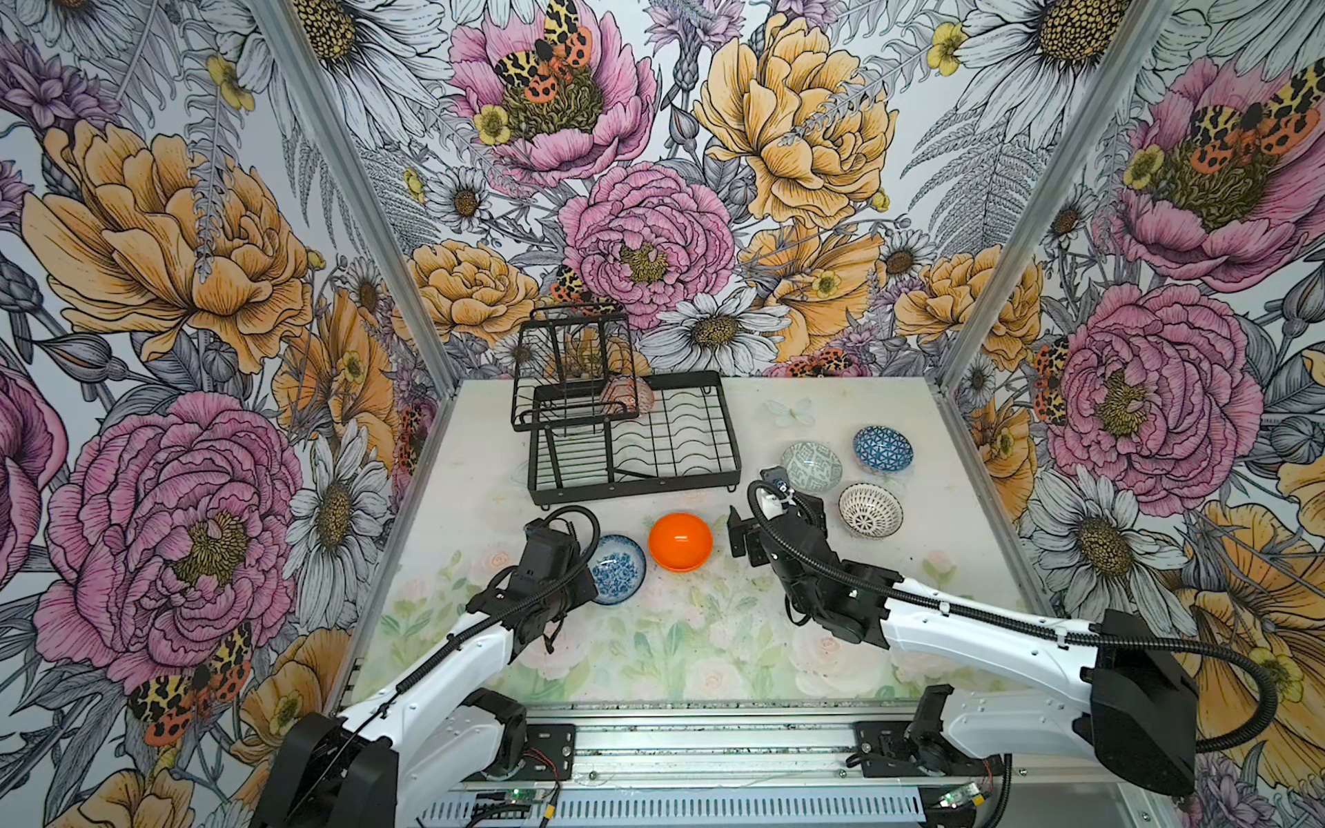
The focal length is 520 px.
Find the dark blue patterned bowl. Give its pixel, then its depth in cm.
(883, 449), 109.0 cm
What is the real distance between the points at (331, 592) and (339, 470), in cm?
19.7
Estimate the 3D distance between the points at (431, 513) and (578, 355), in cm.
46.4
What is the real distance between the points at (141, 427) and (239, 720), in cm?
39.5
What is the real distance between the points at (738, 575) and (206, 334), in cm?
82.3
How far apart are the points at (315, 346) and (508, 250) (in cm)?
37.7
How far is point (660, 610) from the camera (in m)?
0.889
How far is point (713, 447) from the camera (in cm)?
108.6
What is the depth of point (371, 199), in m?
0.916
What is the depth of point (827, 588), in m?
0.607
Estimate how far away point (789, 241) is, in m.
1.013
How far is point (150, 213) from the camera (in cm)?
55.8
